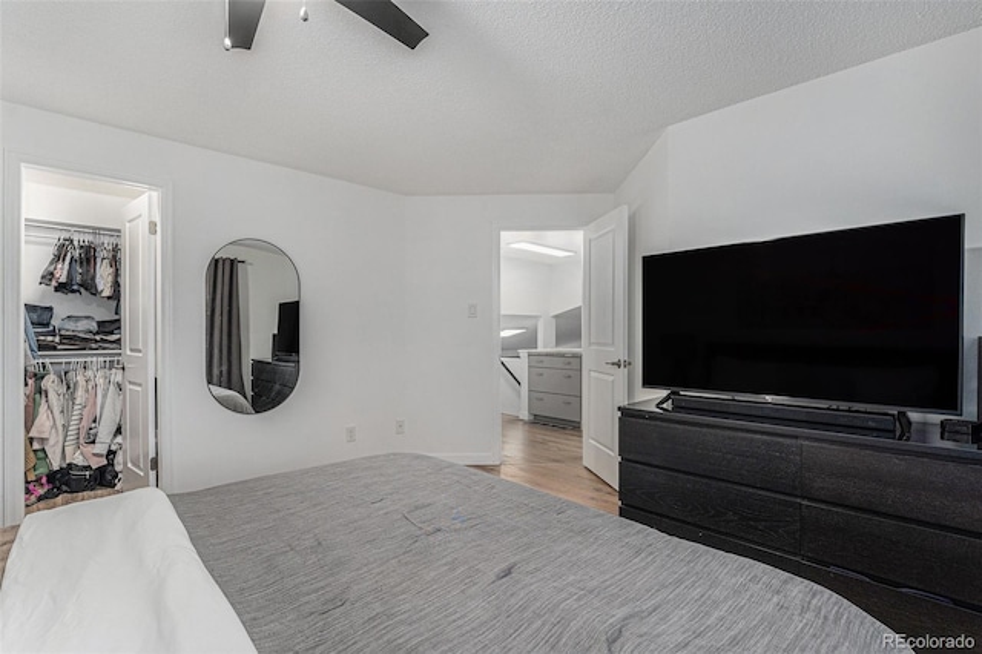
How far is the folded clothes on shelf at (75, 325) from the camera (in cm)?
345.9
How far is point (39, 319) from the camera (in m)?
3.35
